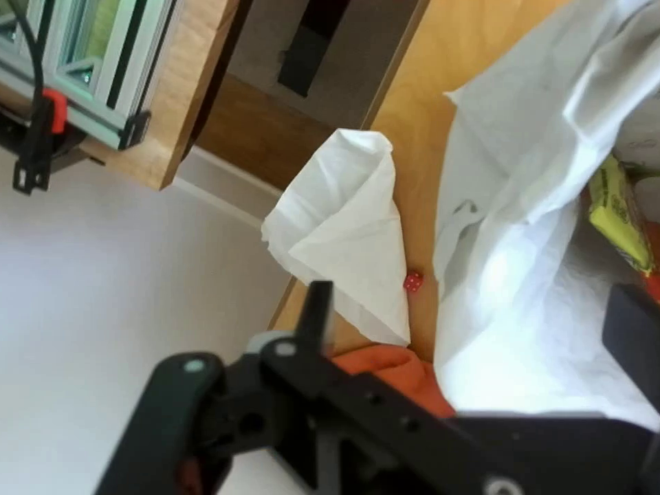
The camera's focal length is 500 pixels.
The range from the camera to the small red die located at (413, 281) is 503 mm.
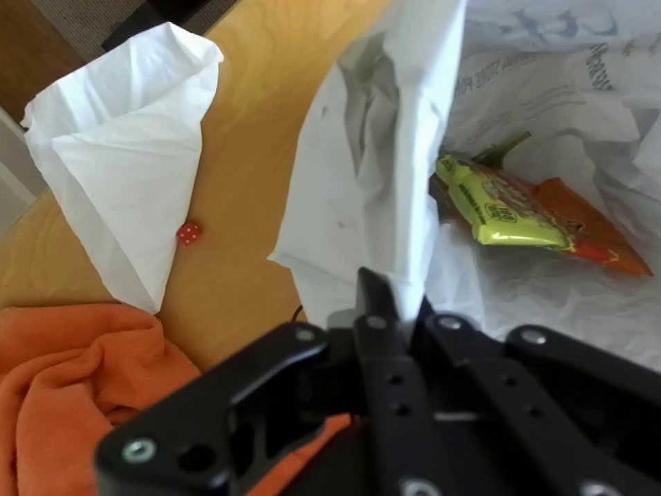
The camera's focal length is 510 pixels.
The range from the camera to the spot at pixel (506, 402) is 93 mm.
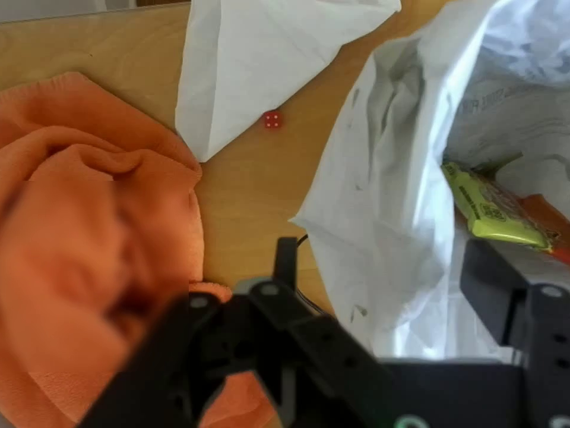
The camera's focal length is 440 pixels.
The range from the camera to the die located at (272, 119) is 405 mm.
